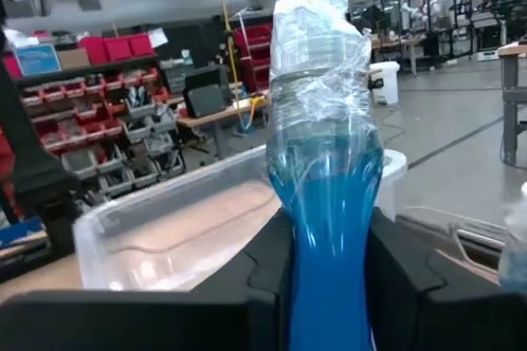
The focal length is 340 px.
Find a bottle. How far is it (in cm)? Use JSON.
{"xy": [325, 171], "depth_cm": 9.0}
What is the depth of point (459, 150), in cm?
277.7
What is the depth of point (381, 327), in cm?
7.8
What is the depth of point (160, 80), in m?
2.098
